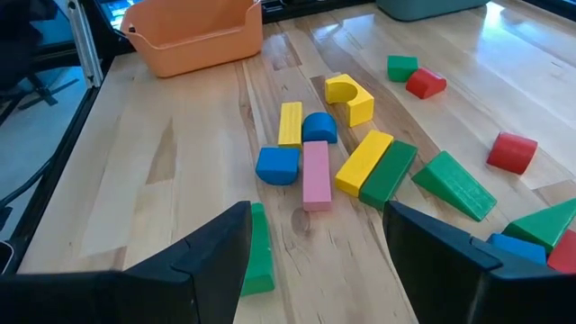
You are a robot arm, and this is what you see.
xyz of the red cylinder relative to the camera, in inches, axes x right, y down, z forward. (7.7, -0.4, 10.1)
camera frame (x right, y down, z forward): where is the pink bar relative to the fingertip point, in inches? (0.4, -0.2, 6.3)
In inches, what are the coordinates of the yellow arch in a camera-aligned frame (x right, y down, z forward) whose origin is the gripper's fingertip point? (2.2, -3.7, 9.3)
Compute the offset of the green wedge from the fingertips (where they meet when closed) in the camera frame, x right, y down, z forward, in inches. (4.9, 0.0, 5.3)
